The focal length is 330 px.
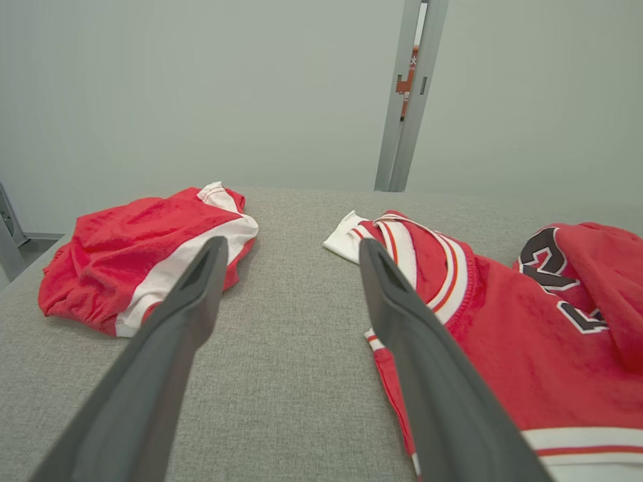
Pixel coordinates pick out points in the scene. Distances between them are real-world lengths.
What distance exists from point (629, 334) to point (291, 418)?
21.3 centimetres

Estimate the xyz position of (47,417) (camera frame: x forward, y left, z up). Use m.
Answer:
(0.179, 0.166, -0.109)

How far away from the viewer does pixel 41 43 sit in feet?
1.880

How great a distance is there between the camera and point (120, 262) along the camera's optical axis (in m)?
0.224

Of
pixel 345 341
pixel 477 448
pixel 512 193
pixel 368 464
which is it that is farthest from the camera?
pixel 512 193

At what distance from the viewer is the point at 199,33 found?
60.0 cm

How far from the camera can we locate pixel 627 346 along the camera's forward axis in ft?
0.706

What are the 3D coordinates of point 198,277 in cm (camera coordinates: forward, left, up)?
(8.5, 3.3, -1.0)

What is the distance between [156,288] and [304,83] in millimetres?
575

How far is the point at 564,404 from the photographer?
205 mm

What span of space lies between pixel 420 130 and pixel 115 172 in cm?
71.6

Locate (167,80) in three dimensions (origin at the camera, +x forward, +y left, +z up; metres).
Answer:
(0.638, 0.320, 0.337)

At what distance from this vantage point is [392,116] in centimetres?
72.1

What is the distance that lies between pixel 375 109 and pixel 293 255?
1.659 feet

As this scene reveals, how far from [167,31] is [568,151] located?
910 mm

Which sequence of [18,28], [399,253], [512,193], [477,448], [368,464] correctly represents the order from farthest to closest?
[512,193] → [18,28] → [399,253] → [368,464] → [477,448]

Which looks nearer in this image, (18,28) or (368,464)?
(368,464)

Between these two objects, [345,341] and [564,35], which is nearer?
[345,341]

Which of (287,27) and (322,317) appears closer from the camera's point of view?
(322,317)

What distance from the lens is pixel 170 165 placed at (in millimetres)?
734

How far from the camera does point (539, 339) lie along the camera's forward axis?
0.778ft

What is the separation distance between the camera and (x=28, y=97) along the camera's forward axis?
622 millimetres

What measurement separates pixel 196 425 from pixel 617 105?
987 millimetres
